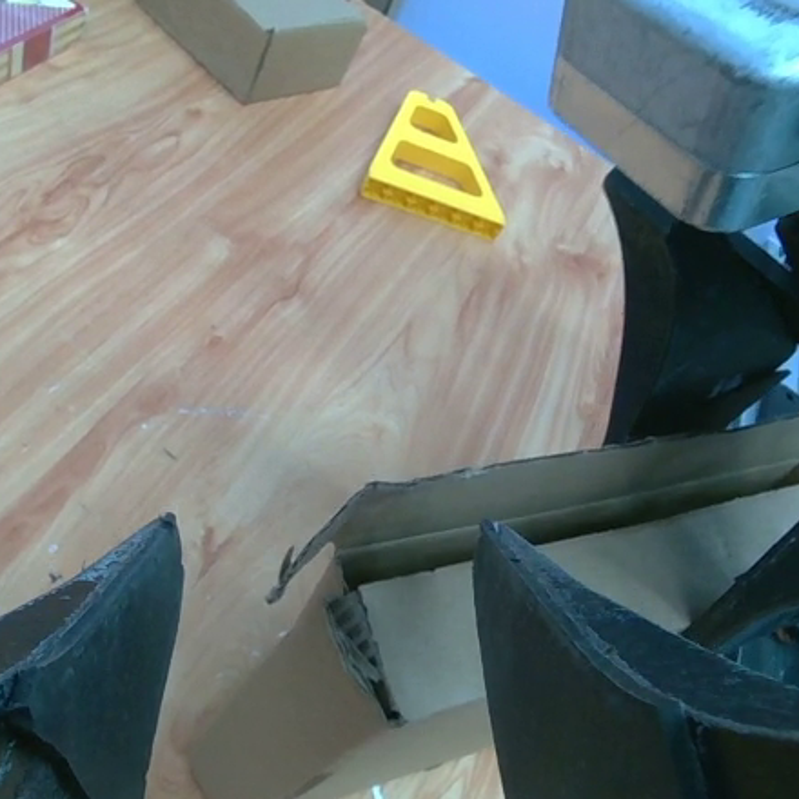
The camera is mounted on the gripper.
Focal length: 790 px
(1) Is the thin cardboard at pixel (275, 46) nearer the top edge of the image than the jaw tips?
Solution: Yes.
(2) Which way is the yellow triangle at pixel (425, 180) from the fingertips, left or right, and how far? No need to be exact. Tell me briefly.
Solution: My estimate is 6 centimeters right.
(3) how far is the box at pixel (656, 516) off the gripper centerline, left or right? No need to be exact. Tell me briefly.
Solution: Roughly 9 centimeters right for the box at pixel (656, 516).
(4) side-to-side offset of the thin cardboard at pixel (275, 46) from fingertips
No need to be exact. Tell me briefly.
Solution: Something like 4 centimeters left.
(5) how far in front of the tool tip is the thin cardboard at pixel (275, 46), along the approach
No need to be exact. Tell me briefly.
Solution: 41 centimeters along the approach axis.
